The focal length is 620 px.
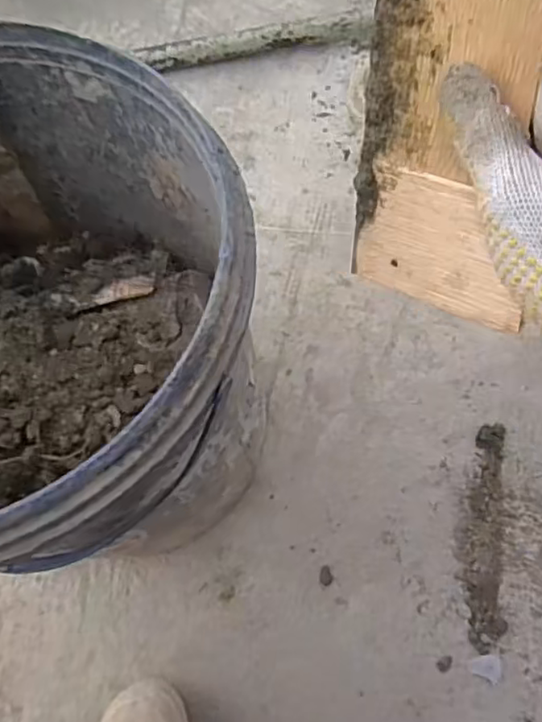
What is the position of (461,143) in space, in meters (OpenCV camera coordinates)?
(0.077, -0.088, 0.240)

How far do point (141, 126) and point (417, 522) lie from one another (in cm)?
44.2

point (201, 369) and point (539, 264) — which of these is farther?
point (201, 369)

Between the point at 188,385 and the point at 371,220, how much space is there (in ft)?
0.402

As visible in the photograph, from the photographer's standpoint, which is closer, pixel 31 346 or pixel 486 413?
pixel 31 346

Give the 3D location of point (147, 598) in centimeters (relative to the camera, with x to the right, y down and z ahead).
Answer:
(-11.3, 22.6, 62.8)

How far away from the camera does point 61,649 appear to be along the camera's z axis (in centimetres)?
62.4

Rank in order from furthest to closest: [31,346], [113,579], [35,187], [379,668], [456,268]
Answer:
[113,579] > [379,668] > [35,187] > [31,346] > [456,268]

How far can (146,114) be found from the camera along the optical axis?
0.405 m

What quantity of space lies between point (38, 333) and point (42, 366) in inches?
0.95

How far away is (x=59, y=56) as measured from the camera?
396 mm

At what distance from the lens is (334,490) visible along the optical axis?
0.641m

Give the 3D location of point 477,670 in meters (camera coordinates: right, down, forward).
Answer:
(0.194, 0.286, 0.570)

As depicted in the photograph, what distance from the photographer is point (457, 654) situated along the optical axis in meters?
0.577

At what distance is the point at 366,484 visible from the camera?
25.21 inches

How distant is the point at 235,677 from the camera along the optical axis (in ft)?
1.957

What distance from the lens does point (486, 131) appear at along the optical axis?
0.756ft

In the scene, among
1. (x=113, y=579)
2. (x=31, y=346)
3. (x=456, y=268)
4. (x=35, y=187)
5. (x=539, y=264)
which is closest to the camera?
(x=539, y=264)

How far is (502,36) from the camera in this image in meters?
0.233

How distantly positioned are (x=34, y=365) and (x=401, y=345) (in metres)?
0.383

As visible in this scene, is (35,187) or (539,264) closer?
(539,264)

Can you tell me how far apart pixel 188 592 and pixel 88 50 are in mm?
475

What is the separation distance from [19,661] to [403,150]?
0.586m
